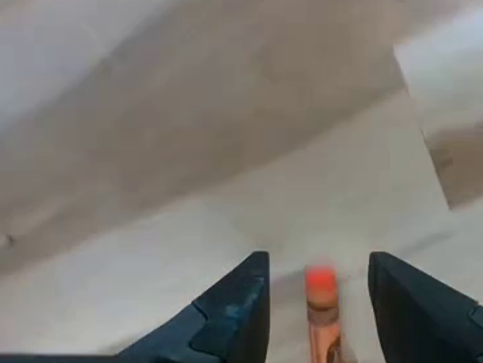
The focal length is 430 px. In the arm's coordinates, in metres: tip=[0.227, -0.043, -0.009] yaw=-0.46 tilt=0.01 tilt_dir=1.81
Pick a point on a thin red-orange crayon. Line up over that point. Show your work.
Thin red-orange crayon: at (323, 353)
Where the gripper would land: (325, 264)
Offset right in the image ≈ 0.000 m
Offset up in the image ≈ -0.027 m
Image right, in the arm's axes = (cos(yaw), sin(yaw)) = (cos(-0.46), sin(-0.46)) = (0.896, -0.444)
Image up, in the arm's axes = (-sin(yaw), cos(yaw)) = (0.444, 0.896)
Move = offset right × image right + offset up × image up = 0.000 × (0.896, -0.444) + (-0.027) × (0.444, 0.896) = (-0.012, -0.024) m
Target = tip + move = (0.227, -0.043) + (-0.012, -0.024) = (0.215, -0.067) m
Length of the move = √((-0.012)² + (-0.024)²) = 0.027 m
Already lined up (within 0.02 m)? 0.027 ≥ 0.02, so no
